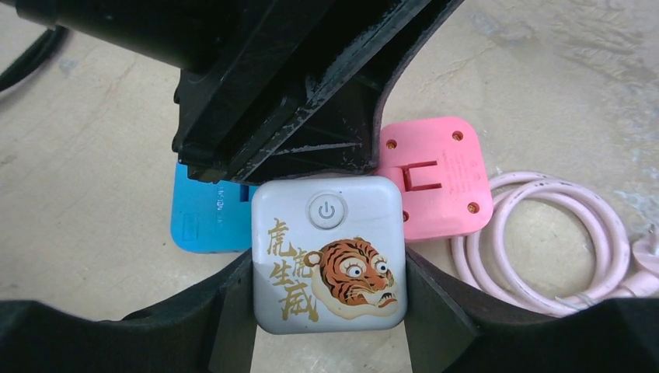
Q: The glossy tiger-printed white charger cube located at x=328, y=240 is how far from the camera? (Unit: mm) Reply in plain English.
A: The camera is separated from the glossy tiger-printed white charger cube located at x=328, y=240 by 121 mm.
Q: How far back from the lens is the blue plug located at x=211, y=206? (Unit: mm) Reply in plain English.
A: Measured from the camera, the blue plug located at x=211, y=206 is 185 mm away.
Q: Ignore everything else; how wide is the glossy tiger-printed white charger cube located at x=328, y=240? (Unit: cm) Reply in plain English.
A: The width of the glossy tiger-printed white charger cube located at x=328, y=240 is 5.4 cm.
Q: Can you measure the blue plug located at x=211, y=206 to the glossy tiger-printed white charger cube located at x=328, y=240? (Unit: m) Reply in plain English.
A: The actual distance between the blue plug located at x=211, y=206 and the glossy tiger-printed white charger cube located at x=328, y=240 is close to 0.092 m.
